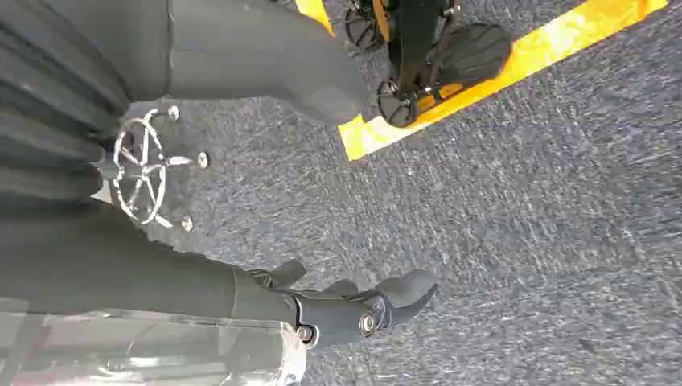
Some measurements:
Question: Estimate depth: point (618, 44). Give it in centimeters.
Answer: 48.8

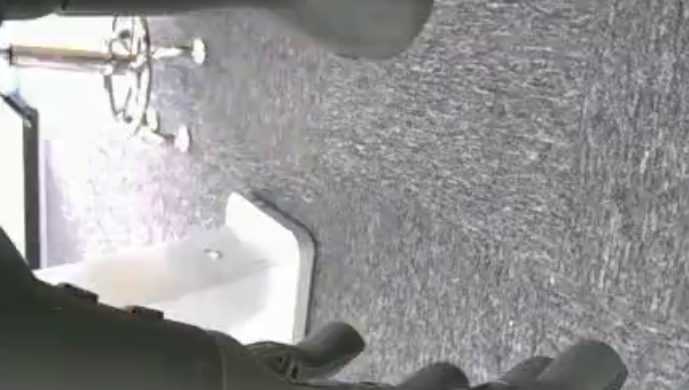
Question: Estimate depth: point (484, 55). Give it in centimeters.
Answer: 81.5

